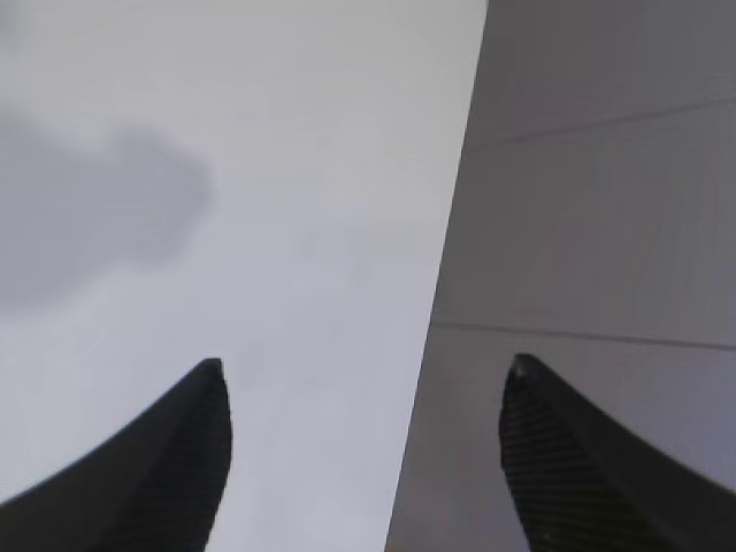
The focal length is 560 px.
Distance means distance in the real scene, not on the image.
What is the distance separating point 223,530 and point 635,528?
265 mm

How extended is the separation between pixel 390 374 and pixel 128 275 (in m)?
0.187

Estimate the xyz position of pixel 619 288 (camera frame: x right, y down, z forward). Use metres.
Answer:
(0.219, 0.029, 0.500)

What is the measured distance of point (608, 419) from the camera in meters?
0.091

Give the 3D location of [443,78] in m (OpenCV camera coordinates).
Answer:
(0.057, -0.138, 0.444)

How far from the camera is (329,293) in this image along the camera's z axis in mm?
343

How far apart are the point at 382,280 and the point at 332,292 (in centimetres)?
4.5

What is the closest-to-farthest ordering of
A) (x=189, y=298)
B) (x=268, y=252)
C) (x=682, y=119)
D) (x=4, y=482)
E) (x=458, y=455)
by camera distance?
1. (x=4, y=482)
2. (x=189, y=298)
3. (x=268, y=252)
4. (x=682, y=119)
5. (x=458, y=455)

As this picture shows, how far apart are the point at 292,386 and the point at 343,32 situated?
22.7 centimetres

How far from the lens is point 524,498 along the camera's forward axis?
4.23 inches

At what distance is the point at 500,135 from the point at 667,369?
0.934ft

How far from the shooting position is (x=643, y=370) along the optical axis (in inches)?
18.72

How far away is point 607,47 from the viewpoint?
1.819 feet

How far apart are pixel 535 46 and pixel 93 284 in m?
0.522

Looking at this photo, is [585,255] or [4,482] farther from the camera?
[585,255]

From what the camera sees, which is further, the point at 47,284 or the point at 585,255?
the point at 585,255

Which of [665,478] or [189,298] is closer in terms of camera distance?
[665,478]

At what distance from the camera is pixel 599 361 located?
0.498 metres

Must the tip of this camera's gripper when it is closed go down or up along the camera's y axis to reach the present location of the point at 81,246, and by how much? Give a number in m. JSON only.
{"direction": "up", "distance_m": 0.029}

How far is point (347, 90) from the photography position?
368 millimetres

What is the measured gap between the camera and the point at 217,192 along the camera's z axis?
11.51 inches

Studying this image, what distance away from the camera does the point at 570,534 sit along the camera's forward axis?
0.088m

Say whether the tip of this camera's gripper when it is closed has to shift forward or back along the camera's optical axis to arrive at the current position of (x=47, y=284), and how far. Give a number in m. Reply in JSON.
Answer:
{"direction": "forward", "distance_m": 0.112}

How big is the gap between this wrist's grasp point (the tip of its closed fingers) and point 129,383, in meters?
0.174

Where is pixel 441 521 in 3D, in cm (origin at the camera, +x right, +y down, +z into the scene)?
(7.0, 26.4, 56.3)

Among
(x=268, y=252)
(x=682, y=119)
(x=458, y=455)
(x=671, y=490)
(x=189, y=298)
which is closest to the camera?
(x=671, y=490)

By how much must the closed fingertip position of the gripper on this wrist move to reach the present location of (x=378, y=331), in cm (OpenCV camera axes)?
(0.7, 2.5, 25.2)
